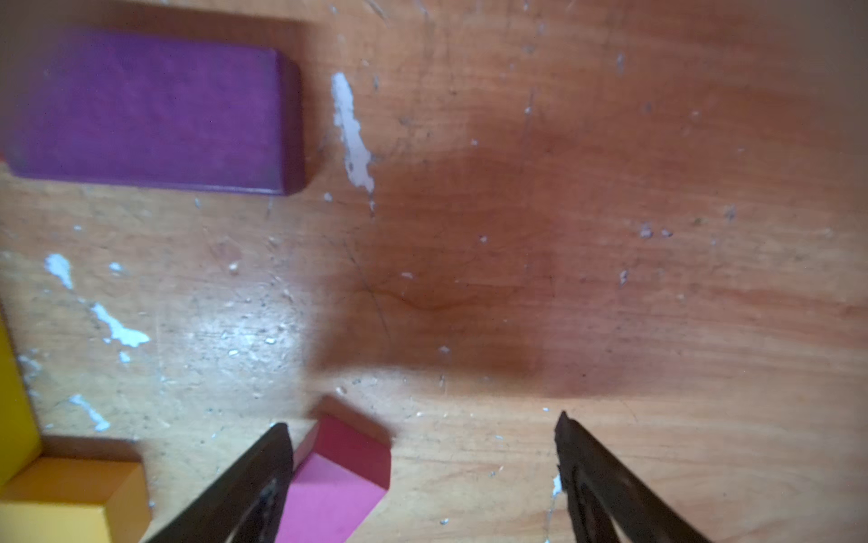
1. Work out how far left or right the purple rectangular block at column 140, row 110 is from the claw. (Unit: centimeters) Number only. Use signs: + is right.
-6.2
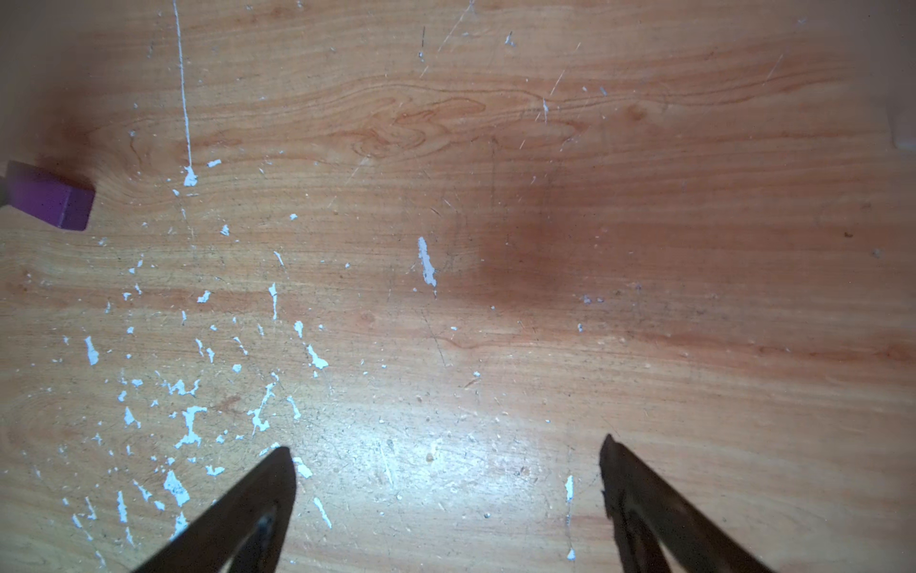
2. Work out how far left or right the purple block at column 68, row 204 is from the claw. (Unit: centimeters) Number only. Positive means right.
-27.3
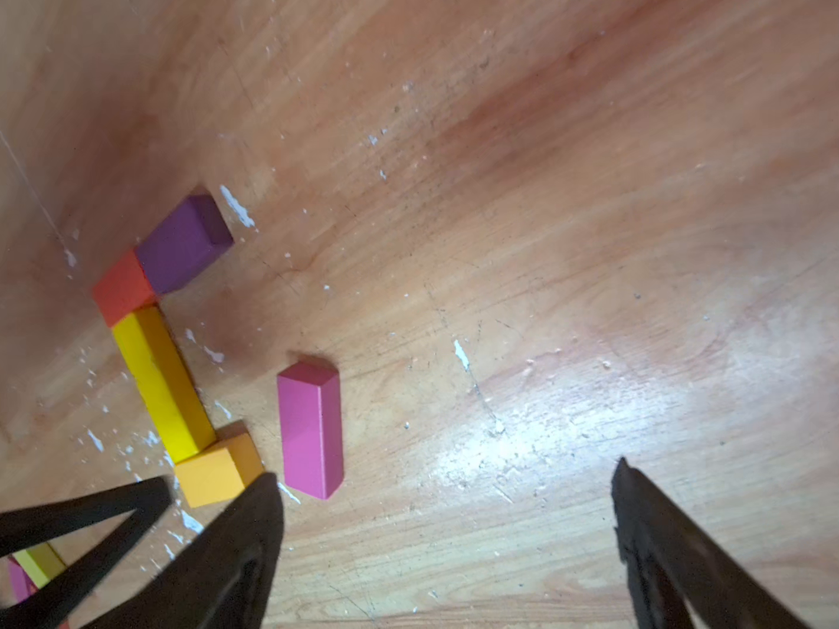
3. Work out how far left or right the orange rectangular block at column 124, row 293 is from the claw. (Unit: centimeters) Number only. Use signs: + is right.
-20.1
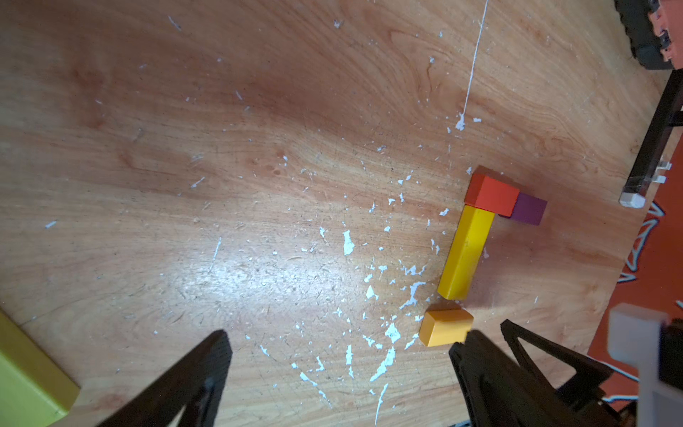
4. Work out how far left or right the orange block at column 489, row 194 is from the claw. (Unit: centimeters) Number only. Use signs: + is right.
13.8
